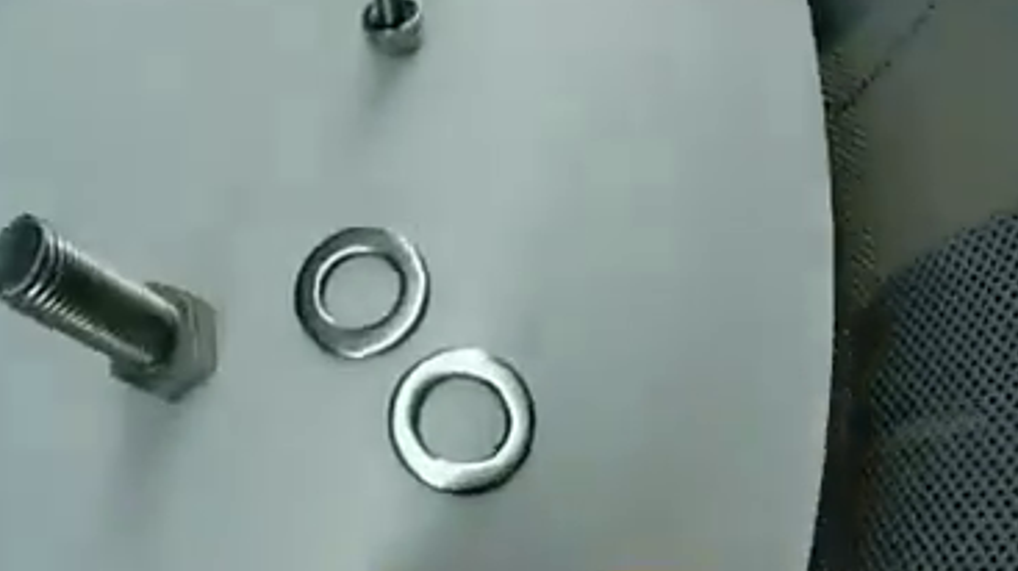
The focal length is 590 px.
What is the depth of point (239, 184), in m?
0.167
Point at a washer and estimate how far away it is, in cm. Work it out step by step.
Location: (456, 364)
Endpoints: (389, 419), (533, 419)
Span in the image = 533 - 389 = 144 px
Physical span ≈ 3.6 cm
Depth = focal length * physical span / span in the image = 590 * 3.6 / 144 = 14.8 cm
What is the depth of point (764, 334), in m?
0.152
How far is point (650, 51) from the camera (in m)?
0.182
